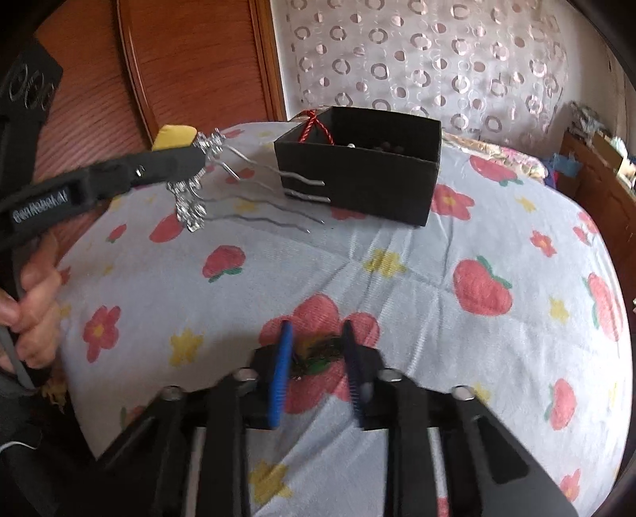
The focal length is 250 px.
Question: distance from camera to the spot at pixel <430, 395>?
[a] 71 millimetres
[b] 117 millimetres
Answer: [a] 71 millimetres

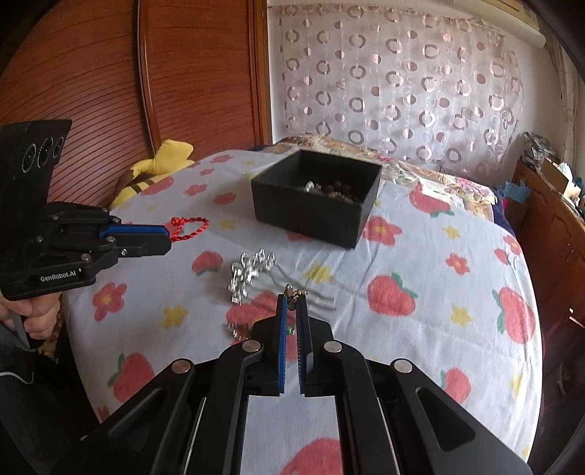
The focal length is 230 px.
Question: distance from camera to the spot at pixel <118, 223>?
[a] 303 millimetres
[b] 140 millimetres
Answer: [b] 140 millimetres

